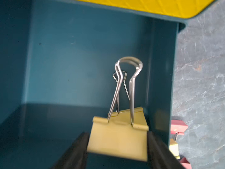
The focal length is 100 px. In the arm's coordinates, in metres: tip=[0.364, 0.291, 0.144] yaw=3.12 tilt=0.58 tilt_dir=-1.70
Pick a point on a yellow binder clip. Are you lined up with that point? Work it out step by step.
Yellow binder clip: pixel (119, 138)
Where the gripper would land: (117, 139)
Gap right in the picture ≈ 0.000 m
Gap up in the picture ≈ 0.004 m
Picture right, in the arm's axes = (cos(yaw), sin(yaw)) = (cos(3.12), sin(3.12)) = (-1.000, 0.022)
Picture up, in the arm's axes = (-sin(yaw), cos(yaw)) = (-0.022, -1.000)
Move = gap right × picture right + gap up × picture up = 0.000 × (-1.000, 0.022) + 0.004 × (-0.022, -1.000) = (0.000, -0.004) m
Goal = tip + move = (0.364, 0.291) + (0.000, -0.004) = (0.364, 0.287) m
Distance to move = √(0.000² + (-0.004)²) = 0.004 m
Lined up (within 0.02 m)? 0.004 < 0.02, so yes
